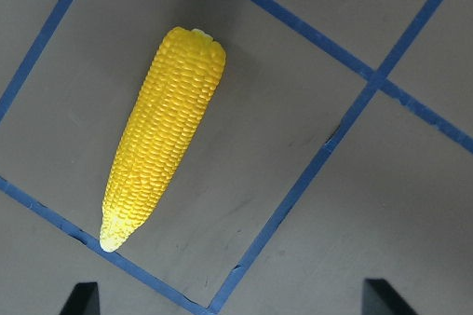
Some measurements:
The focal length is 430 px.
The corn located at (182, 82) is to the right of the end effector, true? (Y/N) N.
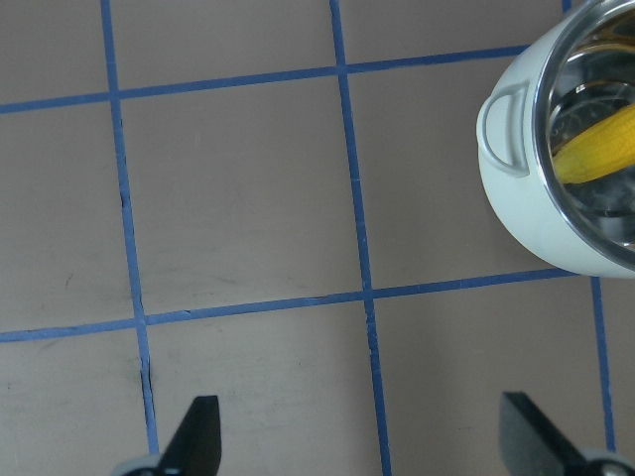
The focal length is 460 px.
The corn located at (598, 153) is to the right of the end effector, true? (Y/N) Y.
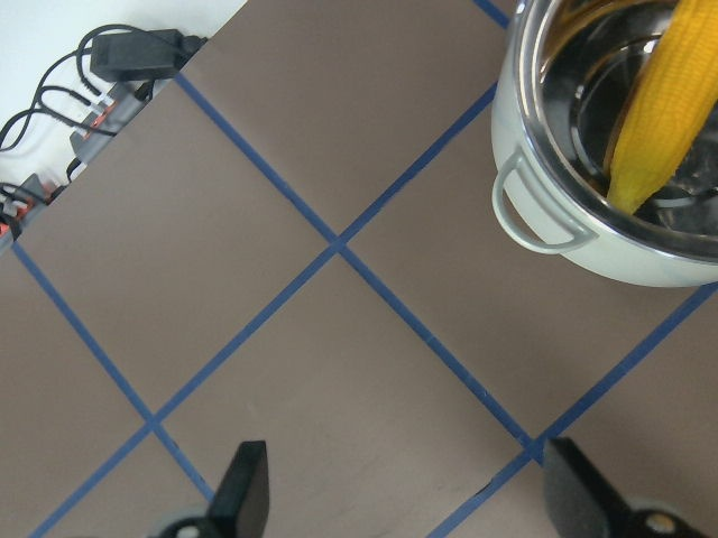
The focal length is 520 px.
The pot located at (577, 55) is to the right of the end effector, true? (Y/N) Y.
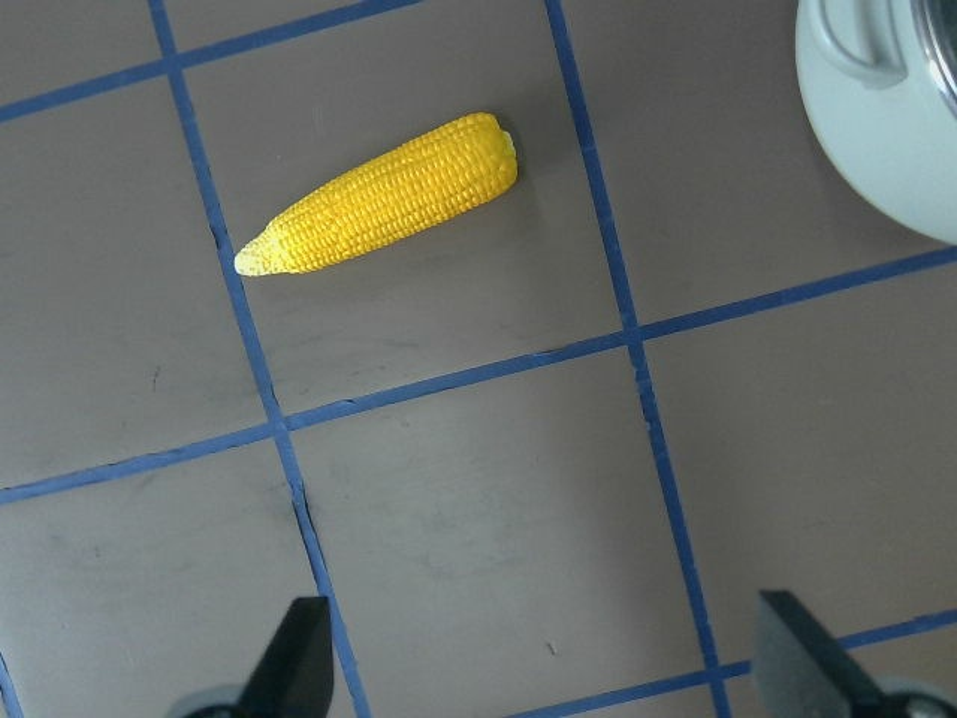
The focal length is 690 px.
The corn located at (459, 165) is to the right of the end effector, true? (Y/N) N.
